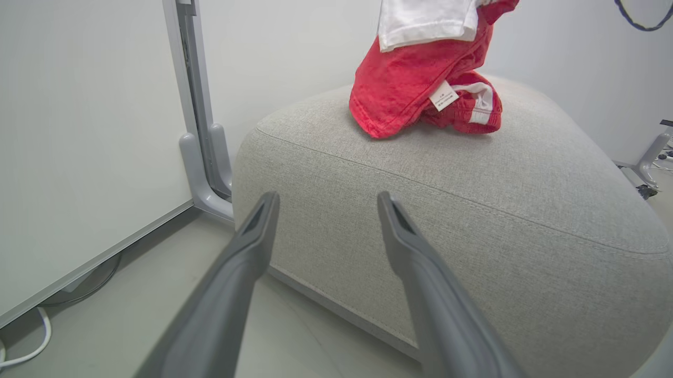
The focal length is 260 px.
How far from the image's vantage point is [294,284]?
453 millimetres

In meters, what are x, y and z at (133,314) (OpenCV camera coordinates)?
(-0.375, 0.250, 0.459)

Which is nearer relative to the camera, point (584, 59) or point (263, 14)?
point (263, 14)

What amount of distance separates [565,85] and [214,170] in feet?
4.486

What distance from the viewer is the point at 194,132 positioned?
0.584 m

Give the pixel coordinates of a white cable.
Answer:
(48, 331)

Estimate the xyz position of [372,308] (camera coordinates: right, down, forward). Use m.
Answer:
(0.050, 0.177, 0.353)

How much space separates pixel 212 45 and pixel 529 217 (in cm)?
64.4

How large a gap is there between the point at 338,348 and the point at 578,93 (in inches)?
51.95

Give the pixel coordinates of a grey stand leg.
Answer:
[649,162]

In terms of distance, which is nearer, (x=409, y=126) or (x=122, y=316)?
(x=409, y=126)

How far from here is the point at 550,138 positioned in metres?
0.348

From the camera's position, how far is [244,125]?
0.715 m

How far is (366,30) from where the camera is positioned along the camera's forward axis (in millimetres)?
1209

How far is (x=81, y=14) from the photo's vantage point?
34.4 centimetres

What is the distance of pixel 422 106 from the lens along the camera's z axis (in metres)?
0.307

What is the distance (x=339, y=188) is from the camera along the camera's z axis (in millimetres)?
312

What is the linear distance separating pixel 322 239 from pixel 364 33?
3.851ft
